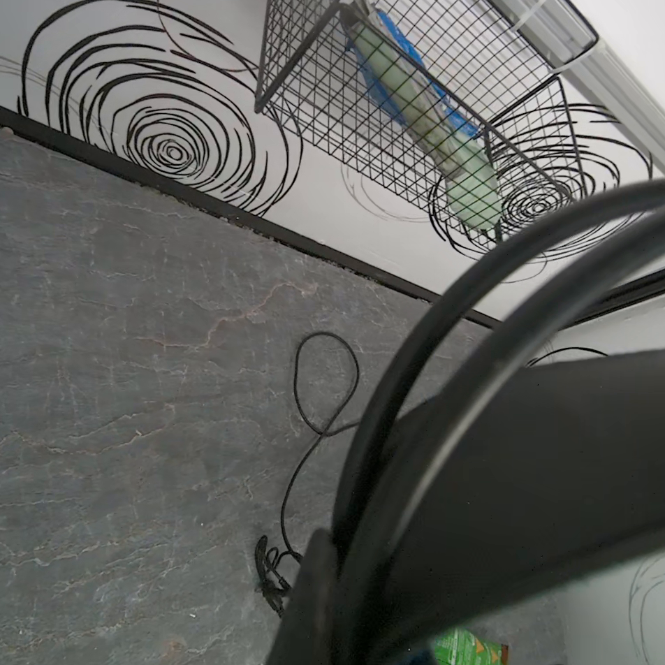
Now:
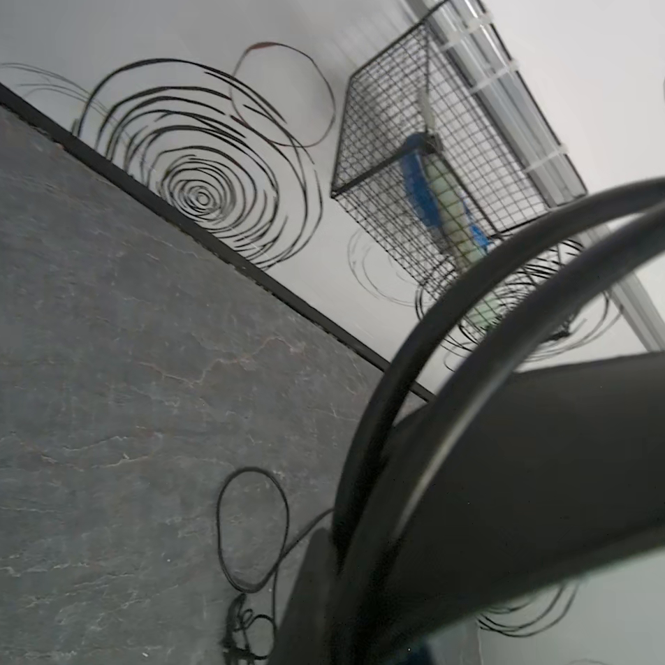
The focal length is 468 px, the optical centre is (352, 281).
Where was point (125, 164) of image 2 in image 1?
[84, 134]
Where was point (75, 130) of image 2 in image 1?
[21, 110]
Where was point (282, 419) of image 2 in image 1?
[304, 365]
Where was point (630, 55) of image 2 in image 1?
out of view
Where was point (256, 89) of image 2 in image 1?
[186, 11]
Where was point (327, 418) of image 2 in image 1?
[354, 355]
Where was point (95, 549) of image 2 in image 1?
[122, 526]
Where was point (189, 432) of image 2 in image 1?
[203, 396]
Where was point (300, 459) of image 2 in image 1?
[329, 402]
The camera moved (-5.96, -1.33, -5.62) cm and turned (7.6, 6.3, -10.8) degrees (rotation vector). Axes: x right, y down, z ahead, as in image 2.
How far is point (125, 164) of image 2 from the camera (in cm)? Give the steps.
Match in image 1: (84, 134)
Lens distortion: small, but non-square pixels can throw off triangulation
Depth by eye ≈ 59.8 cm
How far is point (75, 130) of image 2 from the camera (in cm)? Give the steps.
Match in image 1: (21, 110)
Lens distortion: small, but non-square pixels can throw off triangulation
Depth by eye ≈ 56.2 cm
